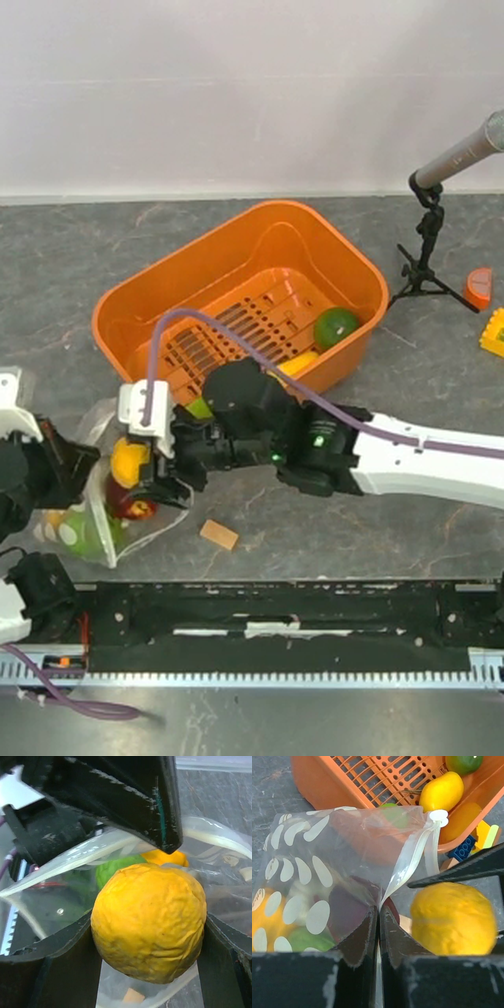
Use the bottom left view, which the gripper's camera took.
Query: The distance from the gripper fingertips to the wrinkled yellow-orange round fruit at (148, 921) is what? Tell me briefly.
Result: The distance from the fingertips to the wrinkled yellow-orange round fruit at (148, 921) is 2.4 inches.
